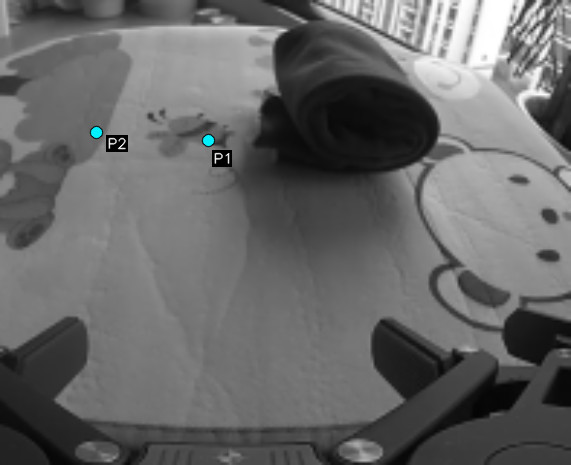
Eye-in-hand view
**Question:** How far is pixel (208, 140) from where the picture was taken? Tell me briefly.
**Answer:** Pixel (208, 140) sits 34.5 cm from the camera.

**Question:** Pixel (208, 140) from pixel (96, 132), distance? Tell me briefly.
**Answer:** The straight-line distance between pixel (208, 140) and pixel (96, 132) is 9.2 cm.

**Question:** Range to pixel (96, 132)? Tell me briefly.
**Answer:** From the viewpoint of this photo, pixel (96, 132) is 33.3 cm away.

